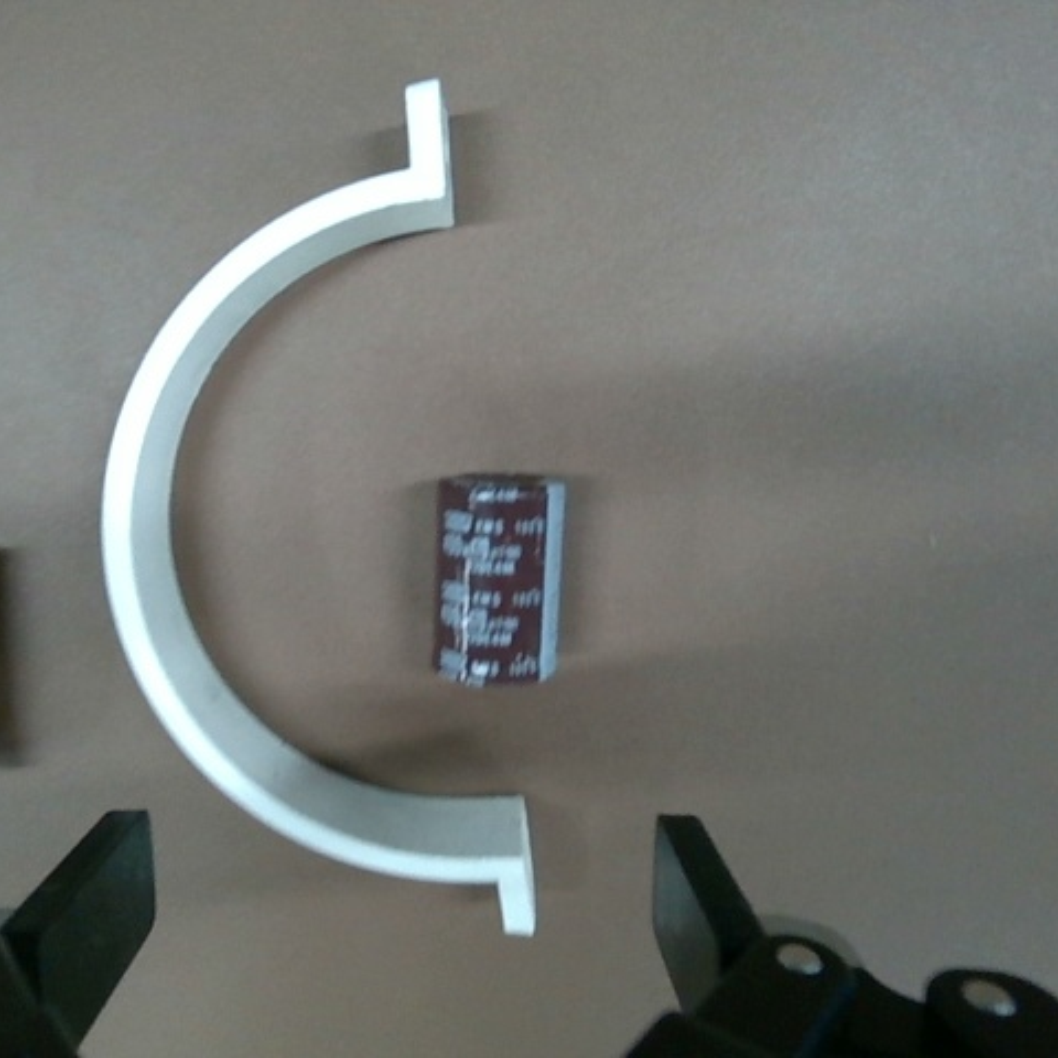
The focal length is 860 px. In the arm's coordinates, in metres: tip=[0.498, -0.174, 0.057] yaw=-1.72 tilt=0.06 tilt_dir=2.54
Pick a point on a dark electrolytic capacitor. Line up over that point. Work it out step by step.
Dark electrolytic capacitor: at (501, 519)
Spot straight below the gripper: (424, 736)
Offset right in the image: about 0.021 m
Offset up in the image: about 0.062 m
Image right, in the arm's axes = (cos(yaw), sin(yaw)) = (cos(-1.72), sin(-1.72)) = (-0.149, -0.989)
Image up, in the arm's axes = (-sin(yaw), cos(yaw)) = (0.989, -0.149)
Move = offset right * image right + offset up * image up = 0.021 * (-0.149, -0.989) + 0.062 * (0.989, -0.149) = (0.058, -0.030) m
Goal = tip + move = (0.498, -0.174) + (0.058, -0.030) = (0.556, -0.204) m
Length of the move = sqrt(0.058^2 + (-0.030)^2) = 0.065 m
Lined up before moving (within 0.02 m)? 0.065 >= 0.02, so no
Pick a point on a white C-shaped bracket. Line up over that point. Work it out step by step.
White C-shaped bracket: at (433, 838)
Spot straight below the gripper: (424, 736)
Offset right in the image: about 0.003 m
Offset up in the image: about -0.021 m
Image right, in the arm's axes = (cos(yaw), sin(yaw)) = (cos(-1.72), sin(-1.72)) = (-0.149, -0.989)
Image up, in the arm's axes = (-sin(yaw), cos(yaw)) = (0.989, -0.149)
Move = offset right * image right + offset up * image up = 0.003 * (-0.149, -0.989) + (-0.021) * (0.989, -0.149) = (-0.021, 0.000) m
Goal = tip + move = (0.498, -0.174) + (-0.021, 0.000) = (0.477, -0.174) m
Length of the move = sqrt((-0.021)^2 + 0.000^2) = 0.021 m
Lined up before moving (within 0.02 m)? 0.021 >= 0.02, so no
